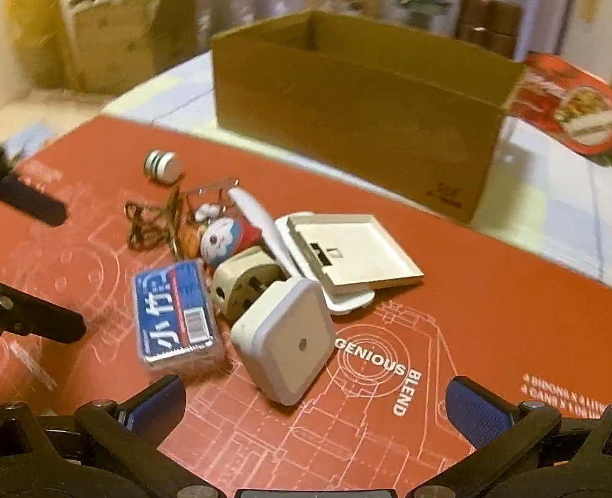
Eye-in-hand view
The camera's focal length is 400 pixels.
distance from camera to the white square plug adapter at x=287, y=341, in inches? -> Around 8.9 inches.
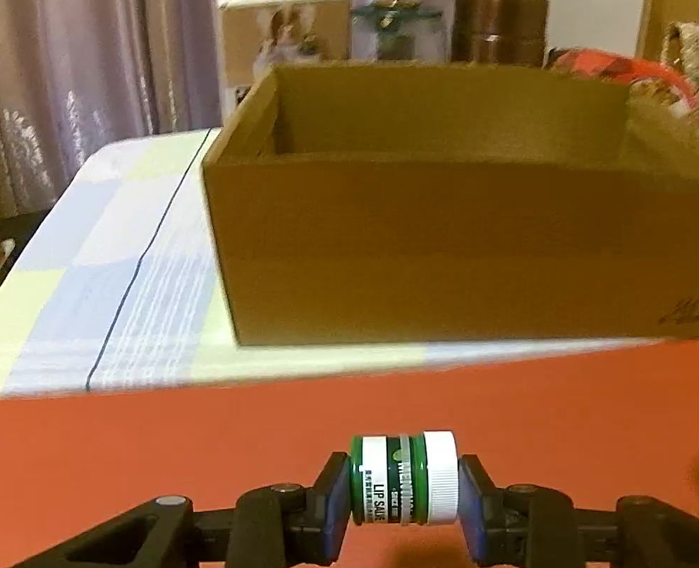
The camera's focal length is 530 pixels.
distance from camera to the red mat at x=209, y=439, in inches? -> Around 10.9 inches.
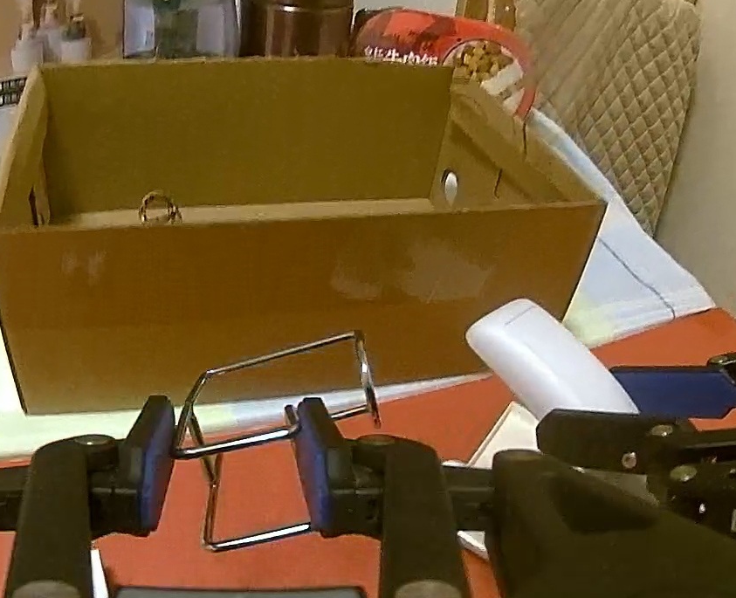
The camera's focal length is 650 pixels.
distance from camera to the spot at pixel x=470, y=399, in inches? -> Around 16.1 inches.
